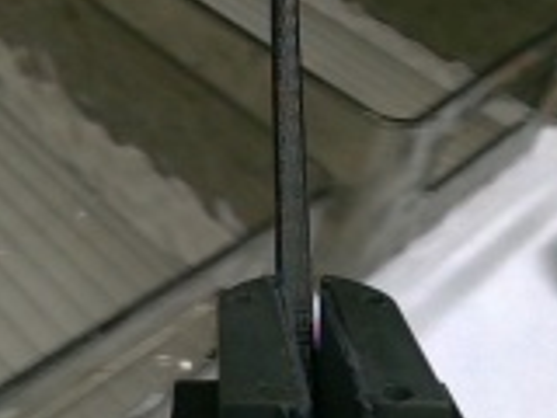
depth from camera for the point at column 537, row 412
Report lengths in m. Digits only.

0.247

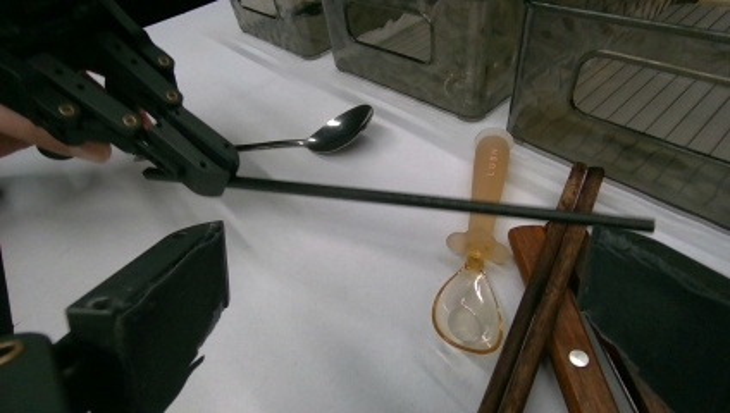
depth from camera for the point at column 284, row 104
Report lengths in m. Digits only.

0.298

